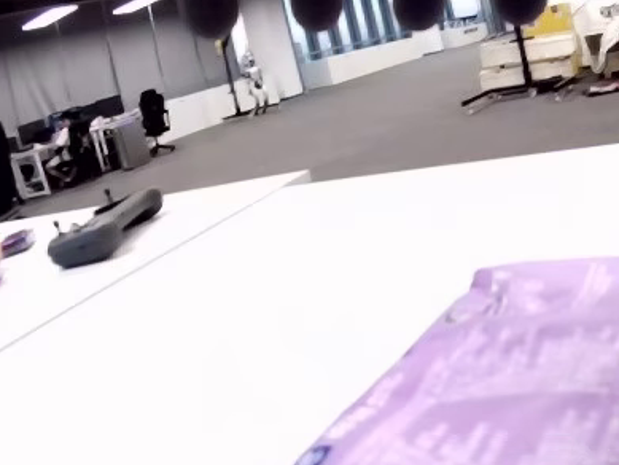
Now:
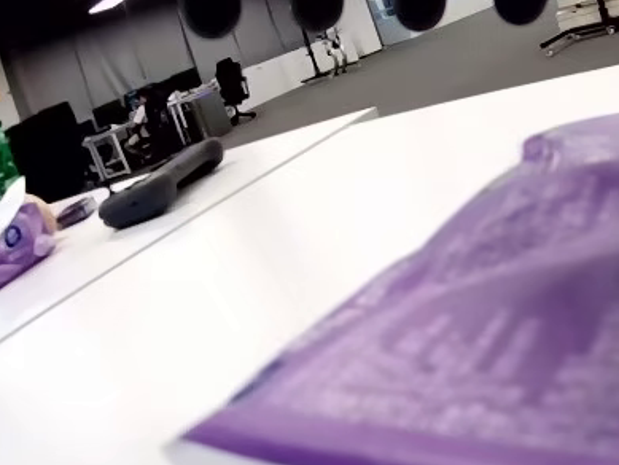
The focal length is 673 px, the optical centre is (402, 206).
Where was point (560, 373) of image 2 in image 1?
[520, 464]
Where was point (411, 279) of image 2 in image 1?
[407, 390]
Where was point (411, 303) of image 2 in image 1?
[415, 411]
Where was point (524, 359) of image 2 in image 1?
[498, 456]
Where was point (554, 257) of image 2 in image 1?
[510, 387]
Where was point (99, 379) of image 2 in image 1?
[76, 422]
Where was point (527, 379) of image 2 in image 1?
out of view
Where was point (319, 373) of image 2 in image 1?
[365, 457]
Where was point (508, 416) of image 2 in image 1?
out of view
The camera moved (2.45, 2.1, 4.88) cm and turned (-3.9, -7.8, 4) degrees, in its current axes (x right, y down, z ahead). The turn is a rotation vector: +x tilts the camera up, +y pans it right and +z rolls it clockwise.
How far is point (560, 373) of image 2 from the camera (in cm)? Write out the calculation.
Same point in image 1: (520, 464)
Lens distortion: too large to triangulate
Depth: about 6.5 cm
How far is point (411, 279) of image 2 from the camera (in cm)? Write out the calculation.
Same point in image 1: (407, 390)
Lens distortion: small
With the camera's turn undone = (407, 390) rotated by (3.9, 7.8, -4) degrees = (510, 339)
Shift in x = 510 - 411 = 99 px
Pixels from centre = 510 - 402 = 108 px
Depth = (focal length * move right - pixels from centre * move ahead) / shift = (673 * 2.45 - 108 * 4.88) / 99 = (1648.85 - 527.04) / 99 = 1121.81 / 99 = 11.3 cm
